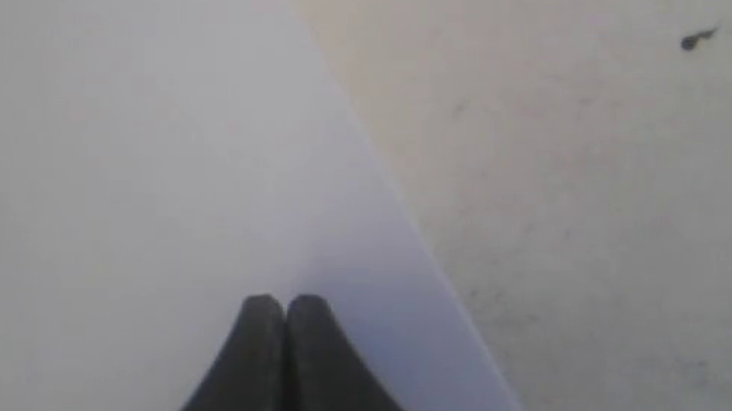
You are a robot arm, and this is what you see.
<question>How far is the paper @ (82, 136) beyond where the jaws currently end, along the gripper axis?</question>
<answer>4.1 centimeters.</answer>
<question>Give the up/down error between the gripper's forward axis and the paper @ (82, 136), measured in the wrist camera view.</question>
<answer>2.6 centimeters up.</answer>
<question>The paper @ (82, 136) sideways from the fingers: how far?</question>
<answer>4.0 centimeters to the left.</answer>
